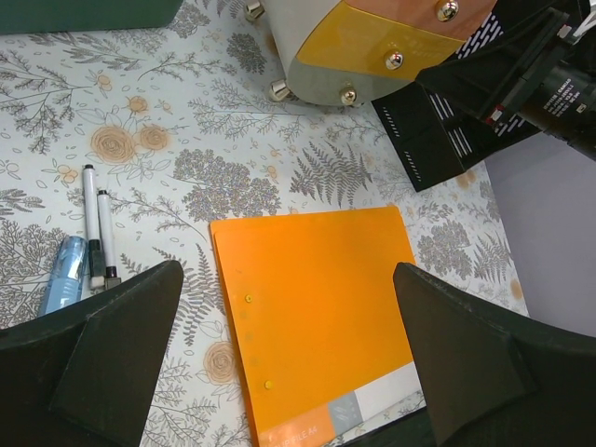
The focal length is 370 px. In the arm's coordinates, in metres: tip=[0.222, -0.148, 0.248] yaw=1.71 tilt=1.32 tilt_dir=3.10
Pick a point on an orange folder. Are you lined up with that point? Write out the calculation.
Orange folder: at (307, 278)
Where the gripper would land if lowered straight down: (145, 324)
Gap right in the picture ≈ 0.174 m
Gap up in the picture ≈ 0.065 m
Picture right, in the arm's axes = (cos(yaw), sin(yaw)) = (cos(1.71), sin(1.71)) = (-0.139, 0.990)
Picture up, in the arm's axes = (-sin(yaw), cos(yaw)) = (-0.990, -0.139)
Move = gap right · picture right + gap up · picture up = 0.174 · (-0.139, 0.990) + 0.065 · (-0.990, -0.139) = (-0.089, 0.163) m
Goal = tip + move = (0.222, -0.148) + (-0.089, 0.163) = (0.133, 0.015) m
Distance to move = √((-0.089)² + 0.163²) = 0.186 m
Lined up (within 0.02 m)? 0.186 ≥ 0.02, so no
